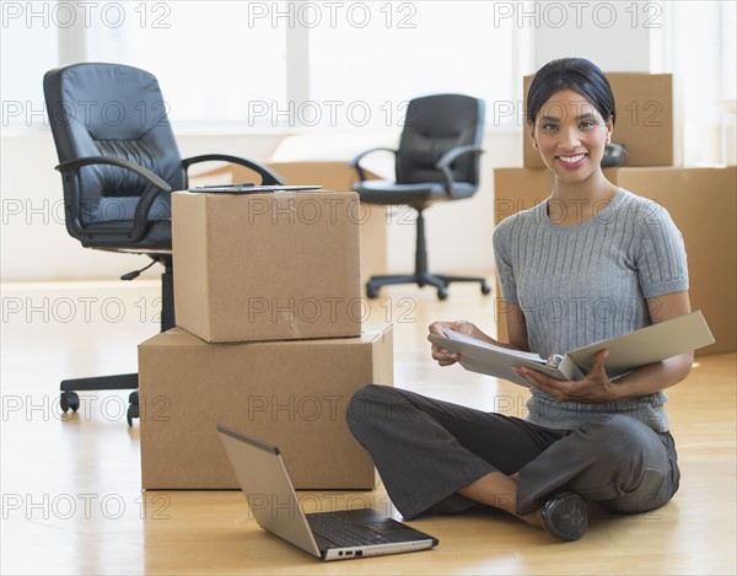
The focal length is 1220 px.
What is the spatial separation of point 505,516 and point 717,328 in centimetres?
213

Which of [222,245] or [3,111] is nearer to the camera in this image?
[222,245]

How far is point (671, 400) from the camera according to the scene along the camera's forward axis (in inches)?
133

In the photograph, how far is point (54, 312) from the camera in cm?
548

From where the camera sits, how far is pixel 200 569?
201 centimetres

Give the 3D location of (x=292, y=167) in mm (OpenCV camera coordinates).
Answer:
(-370, -590, 5977)

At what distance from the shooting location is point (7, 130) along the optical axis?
6.55m

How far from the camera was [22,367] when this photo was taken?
4.07 meters

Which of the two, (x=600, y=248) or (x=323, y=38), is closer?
(x=600, y=248)

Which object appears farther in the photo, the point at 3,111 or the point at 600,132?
the point at 3,111

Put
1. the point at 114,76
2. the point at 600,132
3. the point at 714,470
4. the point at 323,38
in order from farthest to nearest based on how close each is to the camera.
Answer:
the point at 323,38 → the point at 114,76 → the point at 714,470 → the point at 600,132

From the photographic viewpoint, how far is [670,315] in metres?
2.14

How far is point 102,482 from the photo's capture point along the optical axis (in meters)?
2.61

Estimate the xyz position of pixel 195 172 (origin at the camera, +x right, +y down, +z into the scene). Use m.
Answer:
(-0.92, -0.62, 6.53)

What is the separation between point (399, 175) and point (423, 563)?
13.1 ft

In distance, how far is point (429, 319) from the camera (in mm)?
5098

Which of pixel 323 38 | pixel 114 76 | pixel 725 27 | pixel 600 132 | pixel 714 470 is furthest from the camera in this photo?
pixel 323 38

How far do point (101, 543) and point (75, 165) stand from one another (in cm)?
142

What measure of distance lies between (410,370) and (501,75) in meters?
3.41

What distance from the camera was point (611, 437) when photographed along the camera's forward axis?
205 centimetres

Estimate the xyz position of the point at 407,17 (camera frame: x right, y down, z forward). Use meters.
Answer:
(0.21, -1.50, 6.76)

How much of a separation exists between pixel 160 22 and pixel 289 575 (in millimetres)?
5146

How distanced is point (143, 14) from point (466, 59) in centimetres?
180
